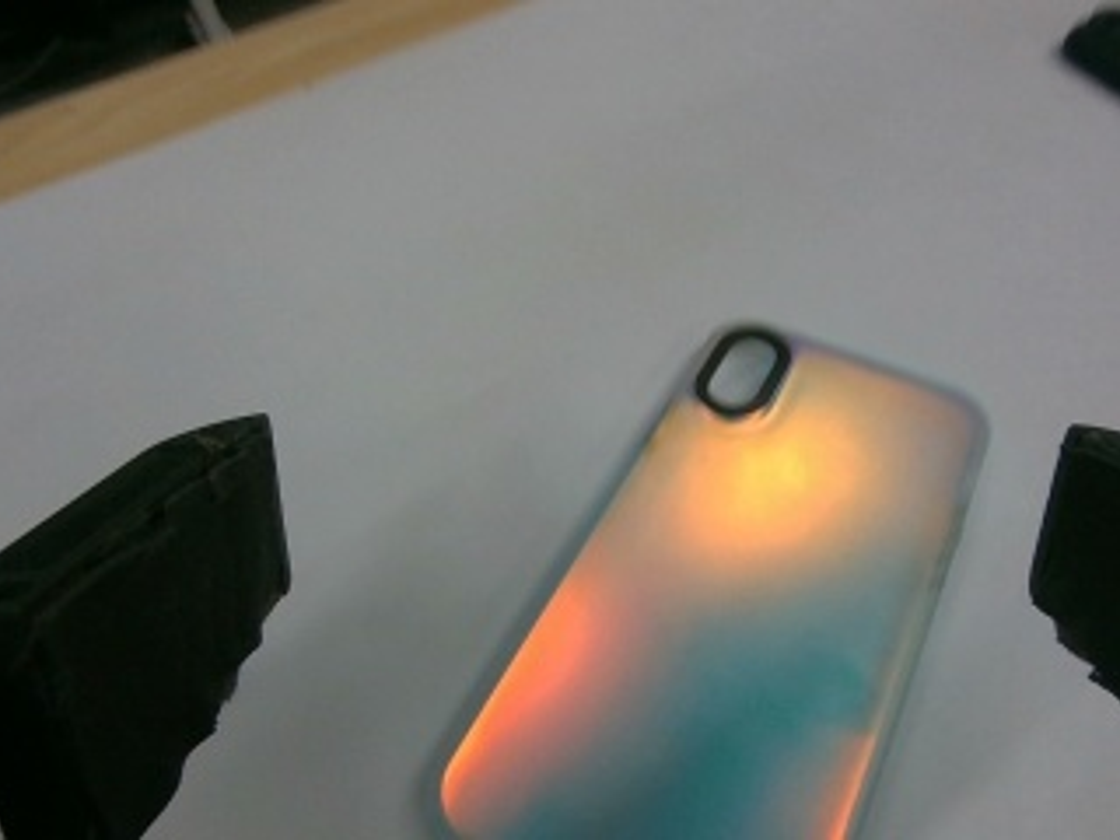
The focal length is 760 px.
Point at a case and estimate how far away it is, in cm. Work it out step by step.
Position in the image: (740, 593)
Endpoints: (572, 564), (901, 686)
Apparent span = sqrt((901 - 572)^2 + (686 - 564)^2) = 351 px
Physical span: about 7.6 cm
Distance = focal length * physical span / apparent span = 760 * 7.6 / 351 = 16.5 cm
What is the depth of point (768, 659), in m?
0.166
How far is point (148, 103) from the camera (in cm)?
32.3
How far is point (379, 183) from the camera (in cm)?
26.2
